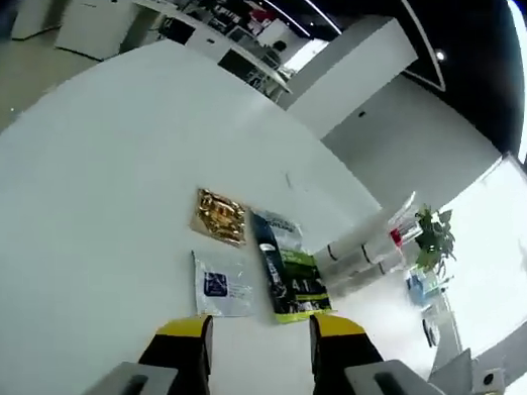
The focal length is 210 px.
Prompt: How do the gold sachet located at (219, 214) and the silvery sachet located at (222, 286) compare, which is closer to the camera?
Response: The silvery sachet.

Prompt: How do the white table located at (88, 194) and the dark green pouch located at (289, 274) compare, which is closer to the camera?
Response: The white table.

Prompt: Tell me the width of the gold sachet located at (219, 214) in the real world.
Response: Approximately 6.2 cm.

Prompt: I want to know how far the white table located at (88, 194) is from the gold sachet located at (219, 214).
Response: Approximately 14.3 cm.

